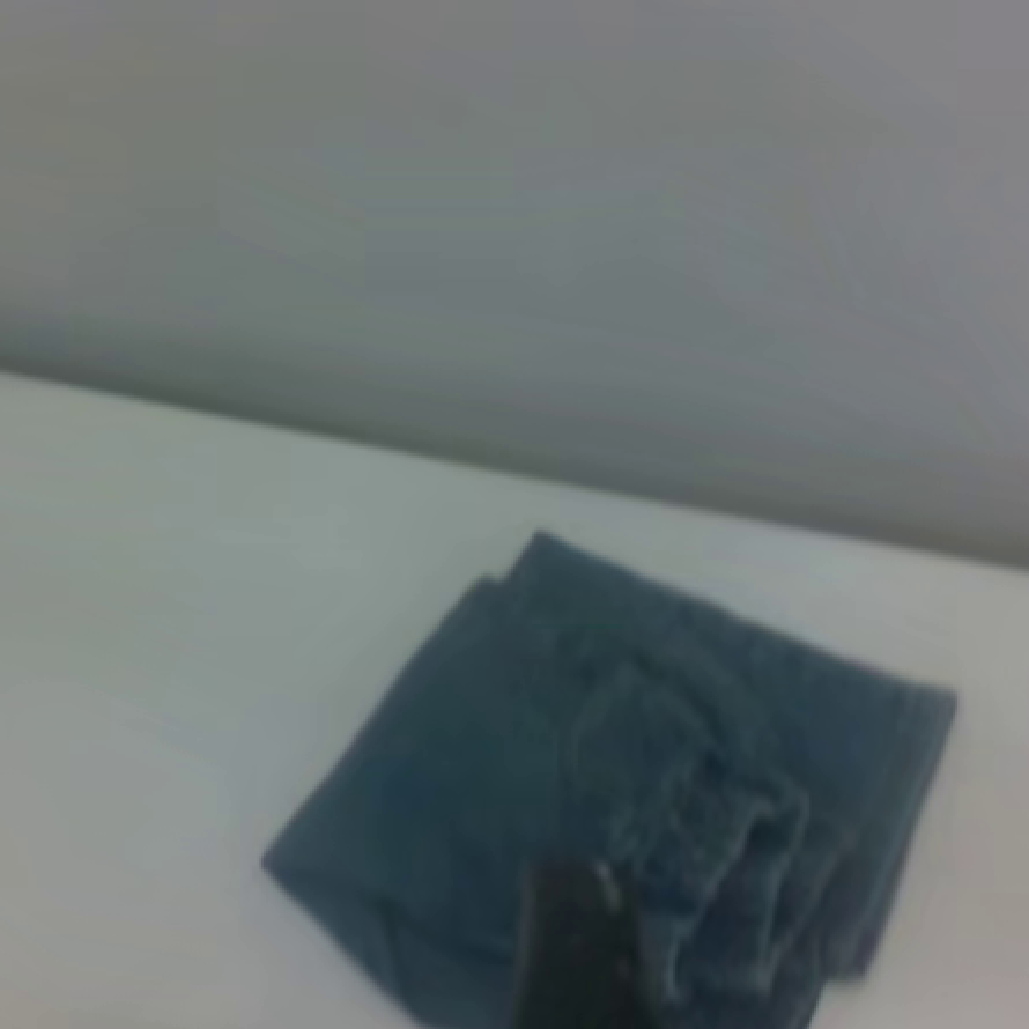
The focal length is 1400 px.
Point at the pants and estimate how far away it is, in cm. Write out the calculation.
Location: (551, 789)
Edges: (362, 731), (881, 935)
Apparent size = sqrt((881 - 362)**2 + (935 - 731)**2) = 558 px
Real size ~ 27.2 cm
Depth = focal length * real size / apparent size = 1400 * 27.2 / 558 = 68.2 cm
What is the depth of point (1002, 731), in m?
0.74
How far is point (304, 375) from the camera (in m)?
1.03
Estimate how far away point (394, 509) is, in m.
0.93
